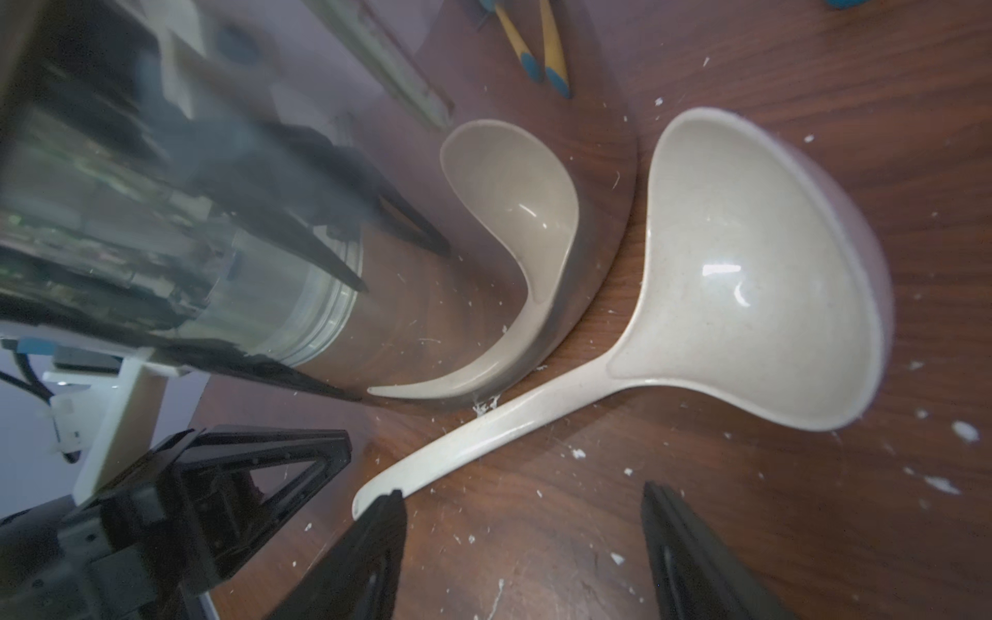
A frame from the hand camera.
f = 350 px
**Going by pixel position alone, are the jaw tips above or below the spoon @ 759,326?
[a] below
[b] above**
a

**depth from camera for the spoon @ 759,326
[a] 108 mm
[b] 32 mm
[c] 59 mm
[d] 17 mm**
a

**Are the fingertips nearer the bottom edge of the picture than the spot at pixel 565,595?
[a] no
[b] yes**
a

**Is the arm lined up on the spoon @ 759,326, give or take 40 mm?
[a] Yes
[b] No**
b

